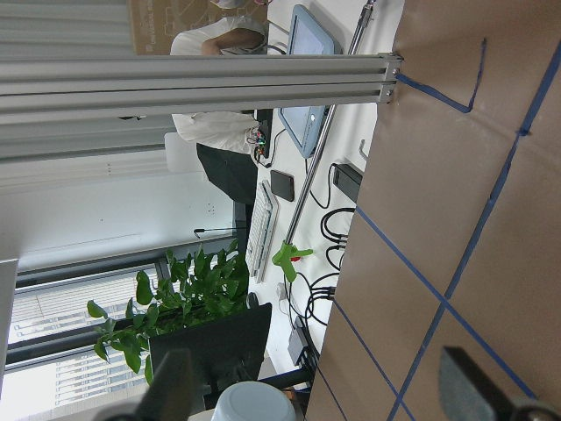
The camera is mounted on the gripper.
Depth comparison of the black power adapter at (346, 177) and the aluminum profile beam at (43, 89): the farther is the black power adapter.
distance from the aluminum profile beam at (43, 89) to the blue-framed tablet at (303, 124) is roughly 650 millimetres
